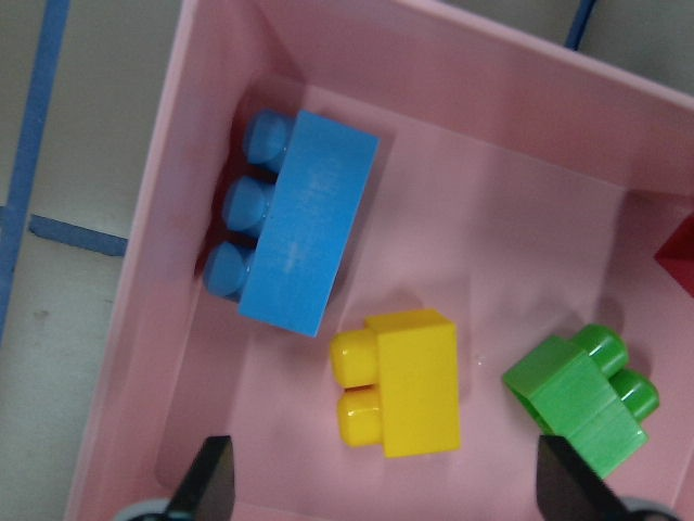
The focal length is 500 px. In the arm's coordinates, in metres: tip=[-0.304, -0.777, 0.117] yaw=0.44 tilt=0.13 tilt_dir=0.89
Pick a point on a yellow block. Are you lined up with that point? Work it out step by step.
Yellow block: pixel (396, 366)
Spot straight below the gripper: (358, 375)
Offset right in the picture ≈ 0.017 m
Offset up in the picture ≈ 0.004 m
Picture right, in the arm's axes = (cos(yaw), sin(yaw)) = (cos(0.44), sin(0.44)) = (0.905, 0.426)
Picture up, in the arm's axes = (-sin(yaw), cos(yaw)) = (-0.426, 0.905)
Move = offset right × picture right + offset up × picture up = 0.017 × (0.905, 0.426) + 0.004 × (-0.426, 0.905) = (0.014, 0.011) m
New position = tip + move = (-0.304, -0.777) + (0.014, 0.011) = (-0.290, -0.766) m
Length of the move = √(0.014² + 0.011²) = 0.018 m
Lined up (within 0.02 m)? 0.018 < 0.02, so yes
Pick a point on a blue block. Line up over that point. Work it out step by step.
Blue block: pixel (299, 217)
Spot straight below the gripper: (358, 375)
Offset right in the picture ≈ -0.025 m
Offset up in the picture ≈ 0.075 m
Picture right, in the arm's axes = (cos(yaw), sin(yaw)) = (cos(0.44), sin(0.44)) = (0.905, 0.426)
Picture up, in the arm's axes = (-sin(yaw), cos(yaw)) = (-0.426, 0.905)
Move = offset right × picture right + offset up × picture up = -0.025 × (0.905, 0.426) + 0.075 × (-0.426, 0.905) = (-0.055, 0.057) m
New position = tip + move = (-0.304, -0.777) + (-0.055, 0.057) = (-0.359, -0.720) m
Length of the move = √((-0.055)² + 0.057²) = 0.079 m
Lined up before moving (within 0.02 m)? 0.079 ≥ 0.02, so no
